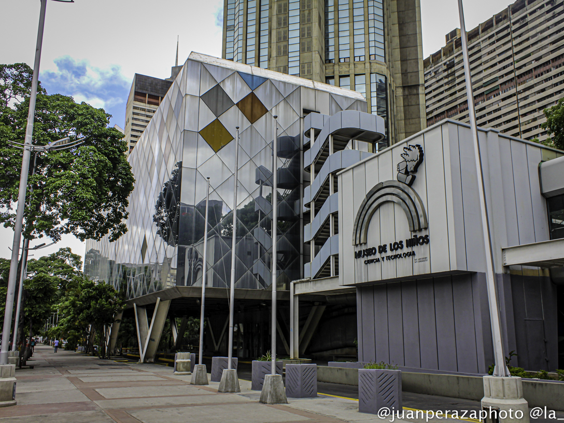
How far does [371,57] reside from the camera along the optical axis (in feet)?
217

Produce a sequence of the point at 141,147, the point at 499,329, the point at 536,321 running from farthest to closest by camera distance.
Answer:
the point at 141,147
the point at 536,321
the point at 499,329

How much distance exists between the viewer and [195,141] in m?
34.9

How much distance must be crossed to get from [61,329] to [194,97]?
36338 millimetres

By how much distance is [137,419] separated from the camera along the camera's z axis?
38.7 feet

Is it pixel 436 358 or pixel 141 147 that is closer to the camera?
pixel 436 358

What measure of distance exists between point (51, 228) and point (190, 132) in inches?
445

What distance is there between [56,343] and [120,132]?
51.5 m

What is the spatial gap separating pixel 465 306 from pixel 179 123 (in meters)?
25.2

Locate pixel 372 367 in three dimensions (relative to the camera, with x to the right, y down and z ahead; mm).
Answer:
(2695, 4626, 14023)

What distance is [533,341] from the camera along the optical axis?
1766 cm

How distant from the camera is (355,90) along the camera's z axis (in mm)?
65799

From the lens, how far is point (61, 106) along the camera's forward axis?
1317 inches

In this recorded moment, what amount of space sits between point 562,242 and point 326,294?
51.3 ft

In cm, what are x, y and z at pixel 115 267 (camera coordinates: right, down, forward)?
(-1913, 646, 5529)

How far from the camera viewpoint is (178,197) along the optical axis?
34.0 m

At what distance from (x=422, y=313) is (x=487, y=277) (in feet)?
29.5

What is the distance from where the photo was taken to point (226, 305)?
139 ft

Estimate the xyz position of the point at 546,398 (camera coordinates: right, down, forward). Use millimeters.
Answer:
(7315, 5176, 12984)

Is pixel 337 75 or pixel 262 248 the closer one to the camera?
pixel 262 248

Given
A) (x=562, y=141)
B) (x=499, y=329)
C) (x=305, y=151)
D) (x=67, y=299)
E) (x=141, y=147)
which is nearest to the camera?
(x=499, y=329)

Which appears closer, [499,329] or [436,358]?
[499,329]

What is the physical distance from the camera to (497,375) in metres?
10.2
